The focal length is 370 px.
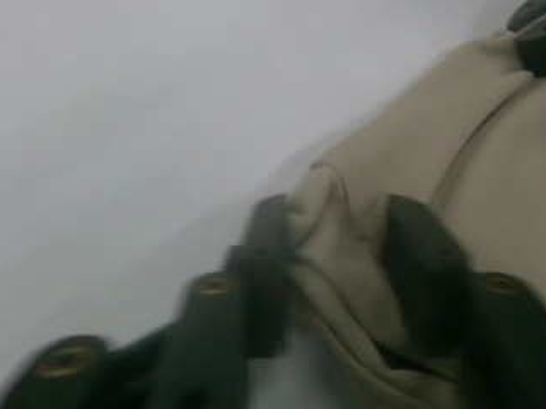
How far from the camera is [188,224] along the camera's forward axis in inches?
4.91

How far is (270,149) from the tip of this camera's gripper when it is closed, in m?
0.043

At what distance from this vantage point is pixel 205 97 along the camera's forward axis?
0.481 feet

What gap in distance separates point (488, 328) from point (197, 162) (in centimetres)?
10.4

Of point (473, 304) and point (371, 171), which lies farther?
point (371, 171)

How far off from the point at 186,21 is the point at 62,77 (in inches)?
2.19

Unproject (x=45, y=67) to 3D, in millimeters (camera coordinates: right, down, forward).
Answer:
(-86, -52, 146)

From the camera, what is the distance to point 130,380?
0.065 metres

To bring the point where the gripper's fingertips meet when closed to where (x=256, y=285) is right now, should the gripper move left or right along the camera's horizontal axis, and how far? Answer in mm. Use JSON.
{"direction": "left", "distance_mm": 22}

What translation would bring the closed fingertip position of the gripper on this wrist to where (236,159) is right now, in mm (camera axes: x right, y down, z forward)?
(-32, -24, 24)

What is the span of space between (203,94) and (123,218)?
57 mm

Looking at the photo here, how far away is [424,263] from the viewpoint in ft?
0.233

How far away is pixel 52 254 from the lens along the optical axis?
0.385 ft

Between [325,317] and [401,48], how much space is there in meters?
0.137

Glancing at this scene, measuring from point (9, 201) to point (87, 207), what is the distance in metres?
0.023

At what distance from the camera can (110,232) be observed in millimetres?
121

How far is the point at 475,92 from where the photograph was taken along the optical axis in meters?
0.137

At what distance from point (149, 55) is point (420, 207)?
12.3 cm

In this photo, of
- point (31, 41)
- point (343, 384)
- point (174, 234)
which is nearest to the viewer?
point (343, 384)

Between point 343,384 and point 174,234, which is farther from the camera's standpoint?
point 174,234

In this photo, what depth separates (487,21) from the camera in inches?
7.19

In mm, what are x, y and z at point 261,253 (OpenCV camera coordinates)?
(-2, 10, 79)

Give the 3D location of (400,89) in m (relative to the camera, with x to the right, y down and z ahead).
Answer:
(0.056, -0.050, 0.158)

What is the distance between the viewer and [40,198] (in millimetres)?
124

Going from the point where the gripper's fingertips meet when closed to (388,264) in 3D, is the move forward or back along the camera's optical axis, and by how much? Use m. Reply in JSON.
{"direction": "back", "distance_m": 0.022}

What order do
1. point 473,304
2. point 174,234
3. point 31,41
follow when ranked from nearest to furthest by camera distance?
1. point 473,304
2. point 174,234
3. point 31,41

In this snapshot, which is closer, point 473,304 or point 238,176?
point 473,304
